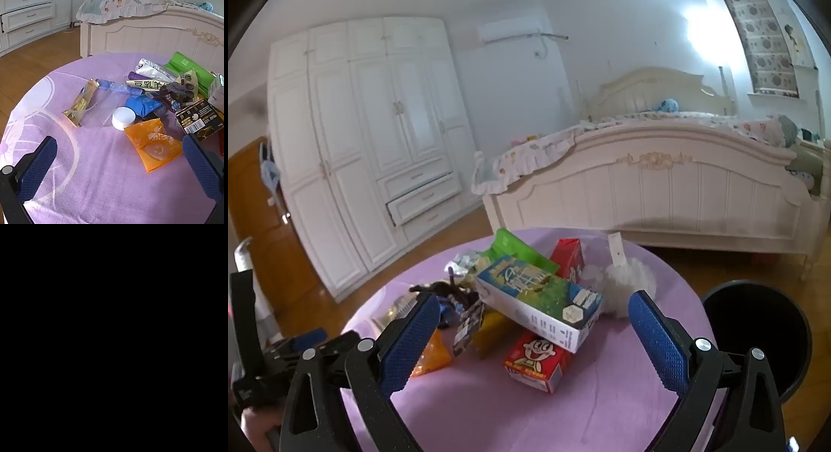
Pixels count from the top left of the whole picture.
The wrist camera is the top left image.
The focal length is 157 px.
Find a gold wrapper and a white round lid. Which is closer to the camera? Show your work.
Gold wrapper: at (82, 105), depth ~ 23.9 cm
White round lid: at (123, 117), depth ~ 21.7 cm
Compare the depths: 21.7 < 23.9
Closer: white round lid
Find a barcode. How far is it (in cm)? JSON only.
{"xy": [200, 120], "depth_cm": 20.0}
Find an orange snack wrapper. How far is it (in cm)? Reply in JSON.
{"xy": [152, 147], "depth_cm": 18.9}
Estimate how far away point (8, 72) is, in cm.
124.3
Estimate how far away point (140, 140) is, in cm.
19.1
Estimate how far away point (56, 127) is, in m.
0.205
